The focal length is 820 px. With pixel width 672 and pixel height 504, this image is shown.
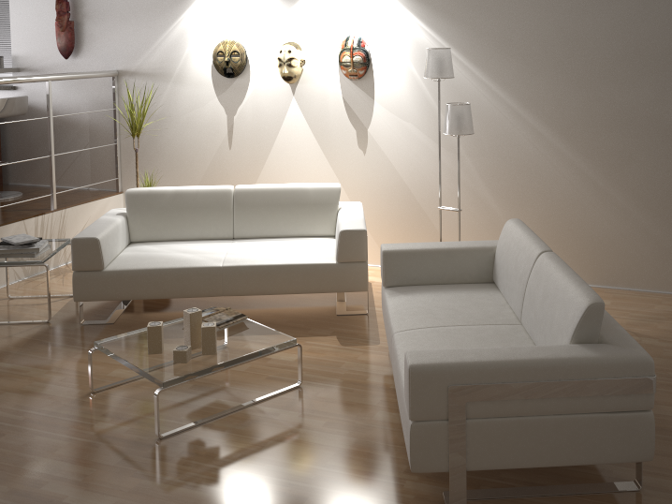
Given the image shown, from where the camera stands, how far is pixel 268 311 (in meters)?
5.46

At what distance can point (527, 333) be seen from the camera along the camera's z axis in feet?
12.4

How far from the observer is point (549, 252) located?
149 inches

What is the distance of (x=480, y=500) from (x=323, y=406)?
3.43 feet

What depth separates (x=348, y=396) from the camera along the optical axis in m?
4.19

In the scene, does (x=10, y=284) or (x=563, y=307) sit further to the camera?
(x=10, y=284)

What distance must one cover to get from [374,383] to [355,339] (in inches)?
24.7

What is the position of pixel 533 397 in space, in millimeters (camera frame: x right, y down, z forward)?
(708, 511, 3033)

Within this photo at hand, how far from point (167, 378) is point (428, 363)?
4.46 ft

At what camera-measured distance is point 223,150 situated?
6723 mm

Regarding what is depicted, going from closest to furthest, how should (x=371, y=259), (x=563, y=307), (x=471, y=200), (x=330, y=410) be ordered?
(x=563, y=307) < (x=330, y=410) < (x=471, y=200) < (x=371, y=259)

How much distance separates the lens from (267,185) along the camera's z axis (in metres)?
5.71

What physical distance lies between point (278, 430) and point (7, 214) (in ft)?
11.7

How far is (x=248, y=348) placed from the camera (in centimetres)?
415

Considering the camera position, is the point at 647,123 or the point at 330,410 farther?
the point at 647,123

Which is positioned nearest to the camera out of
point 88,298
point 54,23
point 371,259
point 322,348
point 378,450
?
point 378,450

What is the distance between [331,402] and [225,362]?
554 mm

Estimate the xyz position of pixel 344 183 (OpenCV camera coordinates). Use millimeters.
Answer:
(67, -524, 6330)

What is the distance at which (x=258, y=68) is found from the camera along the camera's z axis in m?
6.41

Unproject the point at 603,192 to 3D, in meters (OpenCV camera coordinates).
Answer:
(1.82, -0.39, 5.53)

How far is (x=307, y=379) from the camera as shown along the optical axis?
14.5ft

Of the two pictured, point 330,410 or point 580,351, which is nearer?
point 580,351

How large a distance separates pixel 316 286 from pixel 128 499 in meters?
1.99
